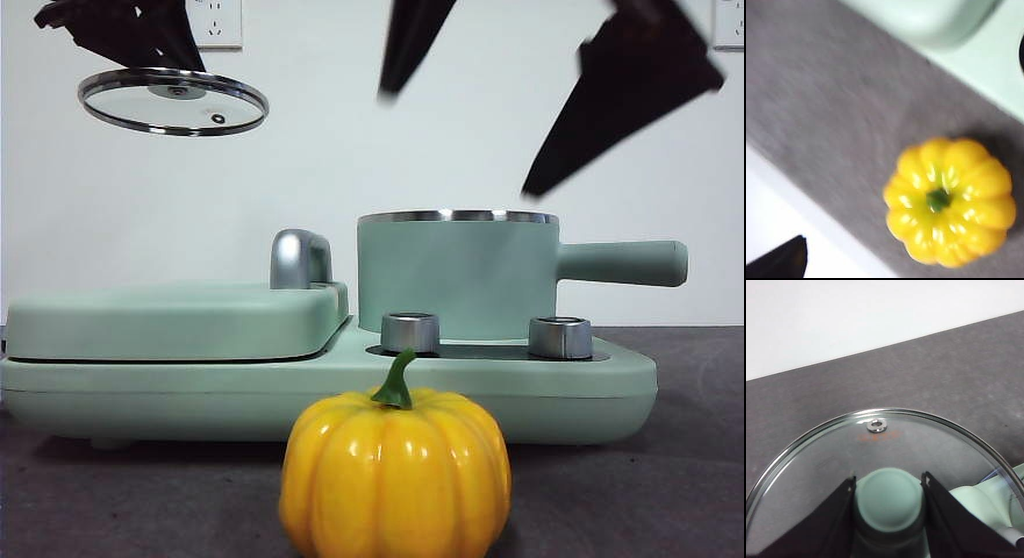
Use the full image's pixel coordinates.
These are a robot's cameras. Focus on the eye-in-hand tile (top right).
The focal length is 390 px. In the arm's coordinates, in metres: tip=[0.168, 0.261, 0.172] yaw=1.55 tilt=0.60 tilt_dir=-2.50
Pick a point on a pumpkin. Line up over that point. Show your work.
Pumpkin: pixel (950, 201)
Where the gripper would land: (1005, 221)
Error right in the image ≈ -0.030 m
Error up in the image ≈ 0.010 m
Image right, in the arm's axes = (cos(yaw), sin(yaw)) = (cos(1.55), sin(1.55)) = (0.021, 1.000)
Image up, in the arm's axes = (-sin(yaw), cos(yaw)) = (-1.000, 0.021)
Move = error right × image right + error up × image up = -0.030 × (0.021, 1.000) + 0.010 × (-1.000, 0.021) = (-0.011, -0.030) m
New position = tip + move = (0.168, 0.261) + (-0.011, -0.030) = (0.157, 0.231) m
Length of the move = √((-0.011)² + (-0.030)²) = 0.032 m
Already lined up (within 0.02 m)? 0.032 ≥ 0.02, so no
